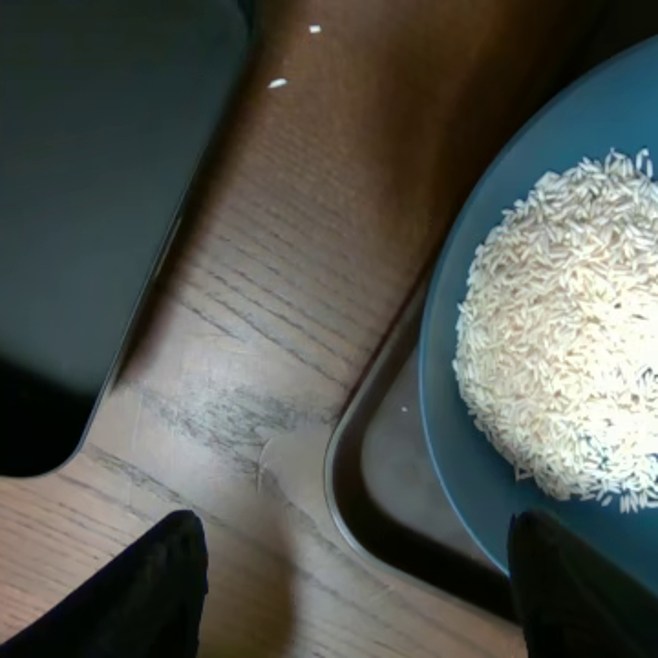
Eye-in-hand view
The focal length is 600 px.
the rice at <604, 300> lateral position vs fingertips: right 9 cm
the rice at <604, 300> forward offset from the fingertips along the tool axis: 13 cm
